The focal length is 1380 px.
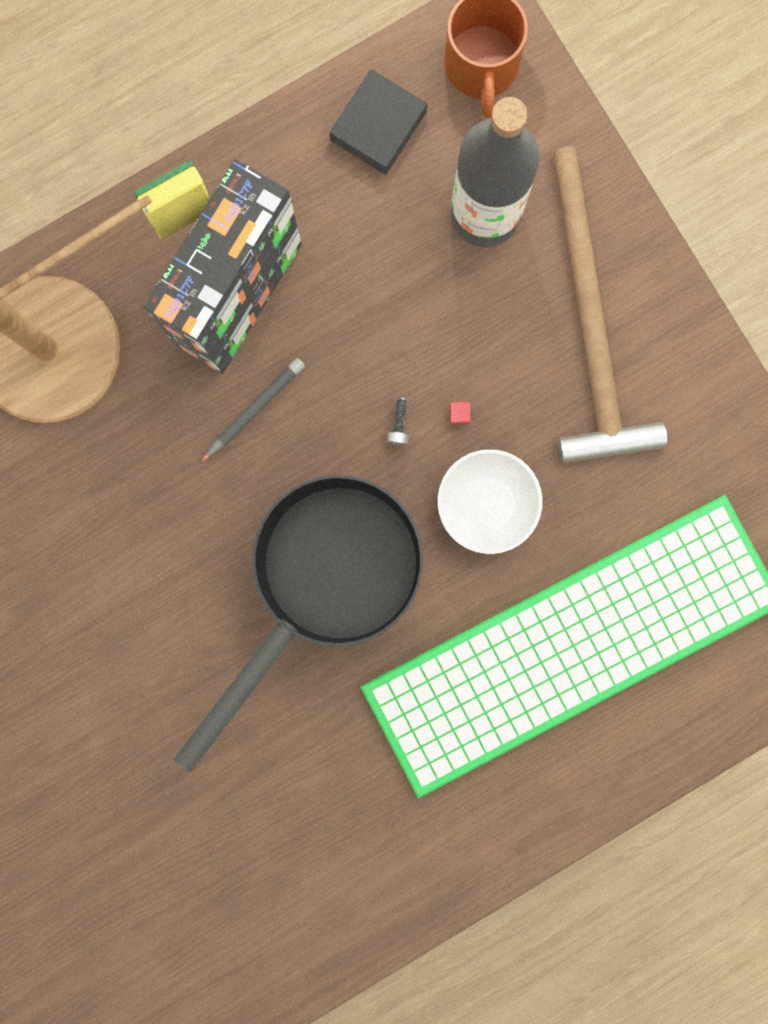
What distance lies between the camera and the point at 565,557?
4.808 feet

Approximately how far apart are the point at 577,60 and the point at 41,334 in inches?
55.01

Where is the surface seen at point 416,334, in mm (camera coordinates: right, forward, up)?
(35, 1482, 190)

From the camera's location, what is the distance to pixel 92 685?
4.786 ft

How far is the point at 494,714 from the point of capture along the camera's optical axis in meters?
1.438

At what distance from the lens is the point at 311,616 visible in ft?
4.785

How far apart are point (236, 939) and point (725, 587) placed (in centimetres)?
62.9

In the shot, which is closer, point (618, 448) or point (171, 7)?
point (618, 448)

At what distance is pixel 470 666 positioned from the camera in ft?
4.729

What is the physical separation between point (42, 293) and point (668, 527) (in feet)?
2.324

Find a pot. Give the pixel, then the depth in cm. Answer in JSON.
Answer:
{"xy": [322, 580], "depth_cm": 146.1}

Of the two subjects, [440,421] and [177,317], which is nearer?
[177,317]

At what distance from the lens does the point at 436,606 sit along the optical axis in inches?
57.59

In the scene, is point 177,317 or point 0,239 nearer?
point 177,317

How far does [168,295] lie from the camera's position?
128.4cm

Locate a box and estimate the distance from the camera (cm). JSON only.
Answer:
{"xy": [378, 122], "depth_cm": 147.0}

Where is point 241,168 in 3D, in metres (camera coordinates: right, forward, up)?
(-0.133, 1.291, 0.321)

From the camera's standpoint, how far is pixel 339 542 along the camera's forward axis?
1464 millimetres

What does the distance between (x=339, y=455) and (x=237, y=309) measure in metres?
0.200
